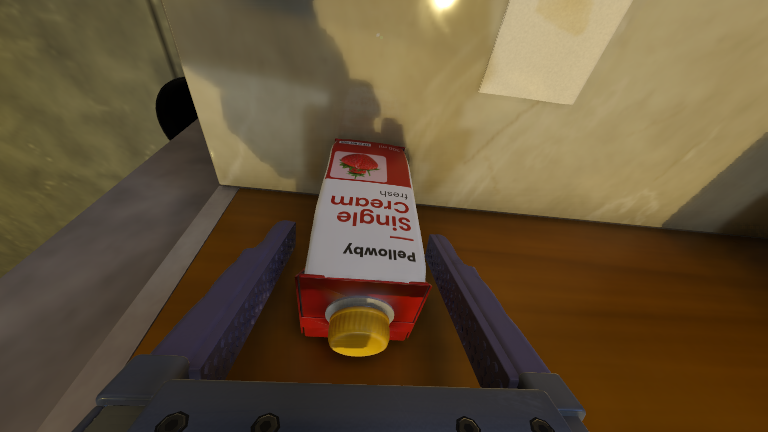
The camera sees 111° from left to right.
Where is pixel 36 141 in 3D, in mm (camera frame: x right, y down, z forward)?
(-1344, -288, 1042)

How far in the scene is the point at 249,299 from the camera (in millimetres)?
96

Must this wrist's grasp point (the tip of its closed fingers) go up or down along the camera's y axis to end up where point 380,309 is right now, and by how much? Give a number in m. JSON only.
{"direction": "down", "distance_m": 0.027}

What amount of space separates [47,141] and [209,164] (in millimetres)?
1317

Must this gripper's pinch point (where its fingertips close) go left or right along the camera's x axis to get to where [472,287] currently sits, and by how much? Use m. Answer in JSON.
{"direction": "right", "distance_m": 0.051}

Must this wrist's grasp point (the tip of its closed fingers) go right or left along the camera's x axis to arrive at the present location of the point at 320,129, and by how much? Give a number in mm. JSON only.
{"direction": "left", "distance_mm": 32}

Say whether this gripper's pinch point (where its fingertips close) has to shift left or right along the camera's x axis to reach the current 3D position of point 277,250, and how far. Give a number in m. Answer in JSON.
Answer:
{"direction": "left", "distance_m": 0.037}

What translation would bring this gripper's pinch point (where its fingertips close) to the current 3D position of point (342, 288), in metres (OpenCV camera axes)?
(-0.004, 0.015, -0.055)

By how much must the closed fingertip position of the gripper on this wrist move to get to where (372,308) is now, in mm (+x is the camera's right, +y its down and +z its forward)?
(8, 25, -52)

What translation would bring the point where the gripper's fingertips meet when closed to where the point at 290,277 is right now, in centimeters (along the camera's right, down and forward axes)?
(-4.6, 2.3, 0.1)

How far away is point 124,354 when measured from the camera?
0.13 meters

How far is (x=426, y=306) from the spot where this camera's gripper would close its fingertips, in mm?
57

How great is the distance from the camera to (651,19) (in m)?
0.15

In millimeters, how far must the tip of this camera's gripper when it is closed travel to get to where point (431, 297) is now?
57

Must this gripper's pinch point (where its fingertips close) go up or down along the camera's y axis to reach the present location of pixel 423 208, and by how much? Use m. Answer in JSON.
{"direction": "up", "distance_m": 0.022}

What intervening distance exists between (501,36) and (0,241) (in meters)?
2.42

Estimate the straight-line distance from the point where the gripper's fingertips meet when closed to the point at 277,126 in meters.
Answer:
0.10

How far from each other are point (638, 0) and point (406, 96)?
13.4 centimetres

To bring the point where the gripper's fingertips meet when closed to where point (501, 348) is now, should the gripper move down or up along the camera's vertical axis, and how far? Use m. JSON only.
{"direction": "down", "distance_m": 0.027}

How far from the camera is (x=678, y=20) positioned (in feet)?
0.50
